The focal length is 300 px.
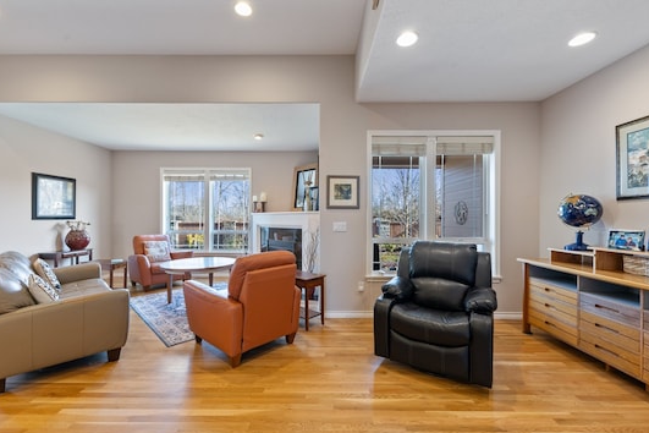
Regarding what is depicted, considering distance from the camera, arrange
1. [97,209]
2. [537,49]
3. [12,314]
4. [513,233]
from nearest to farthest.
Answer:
[12,314] → [537,49] → [513,233] → [97,209]

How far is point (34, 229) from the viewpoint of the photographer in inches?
174

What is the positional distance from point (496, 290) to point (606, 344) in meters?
1.33

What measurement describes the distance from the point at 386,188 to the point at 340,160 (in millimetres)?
673

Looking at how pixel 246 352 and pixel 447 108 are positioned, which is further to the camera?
pixel 447 108

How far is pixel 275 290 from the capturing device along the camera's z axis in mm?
2635

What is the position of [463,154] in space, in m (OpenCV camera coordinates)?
(1.70, -0.75, 3.74)

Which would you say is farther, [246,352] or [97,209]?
[97,209]

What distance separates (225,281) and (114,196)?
294cm

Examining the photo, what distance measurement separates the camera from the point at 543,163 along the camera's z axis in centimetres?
363

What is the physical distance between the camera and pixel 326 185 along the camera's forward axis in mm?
3588

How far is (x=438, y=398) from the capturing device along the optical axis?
6.77 feet

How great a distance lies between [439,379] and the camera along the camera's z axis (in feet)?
7.53

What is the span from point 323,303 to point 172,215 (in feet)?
14.1

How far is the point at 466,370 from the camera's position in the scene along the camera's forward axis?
215 centimetres

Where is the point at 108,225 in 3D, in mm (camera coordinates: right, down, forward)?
(-4313, 191, 5973)

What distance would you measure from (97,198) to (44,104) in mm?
2504

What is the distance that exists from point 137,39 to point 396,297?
3.73 meters

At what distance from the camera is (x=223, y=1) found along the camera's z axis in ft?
8.84

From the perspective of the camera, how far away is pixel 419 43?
7.94 feet

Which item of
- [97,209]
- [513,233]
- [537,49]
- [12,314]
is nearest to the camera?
[12,314]

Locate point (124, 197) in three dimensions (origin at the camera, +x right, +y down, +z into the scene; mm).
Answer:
(-4062, -374, 6085)

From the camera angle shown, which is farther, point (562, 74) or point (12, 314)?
point (562, 74)
